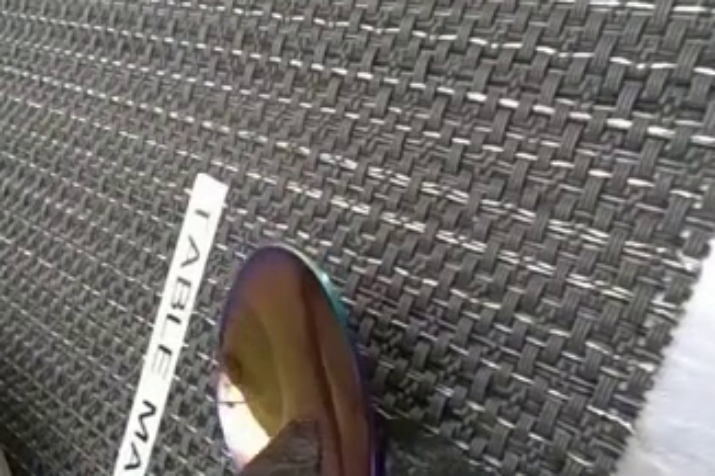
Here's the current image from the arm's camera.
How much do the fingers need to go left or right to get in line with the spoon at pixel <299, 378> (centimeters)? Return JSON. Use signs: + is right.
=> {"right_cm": -0.8}
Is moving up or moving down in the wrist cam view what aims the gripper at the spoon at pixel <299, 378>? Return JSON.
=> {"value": "up"}
